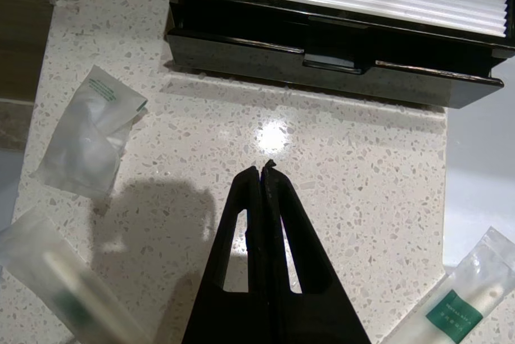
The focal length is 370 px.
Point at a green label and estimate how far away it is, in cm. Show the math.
Location: (452, 316)
Edge pixels: (441, 330), (467, 303)
Apparent size = sqrt((467 - 441)^2 + (330 - 303)^2) = 37 px
Physical size: about 2.7 cm
Distance from the camera = focal length * physical size / apparent size = 370 * 2.7 / 37 = 27.0 cm
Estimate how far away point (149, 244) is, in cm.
25.8
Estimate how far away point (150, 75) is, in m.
0.274
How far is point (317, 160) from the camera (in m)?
0.271
